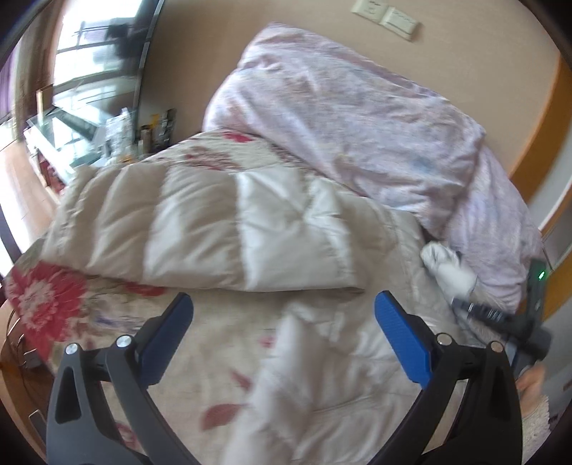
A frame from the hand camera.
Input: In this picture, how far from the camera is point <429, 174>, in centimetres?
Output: about 40.6 centimetres
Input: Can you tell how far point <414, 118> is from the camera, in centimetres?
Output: about 37.9 centimetres
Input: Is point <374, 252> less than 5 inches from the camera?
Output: no
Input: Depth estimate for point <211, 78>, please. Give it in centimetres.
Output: about 53.8 centimetres
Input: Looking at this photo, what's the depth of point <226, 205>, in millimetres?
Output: about 239 millimetres
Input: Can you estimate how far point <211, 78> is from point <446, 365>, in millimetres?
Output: about 774 millimetres
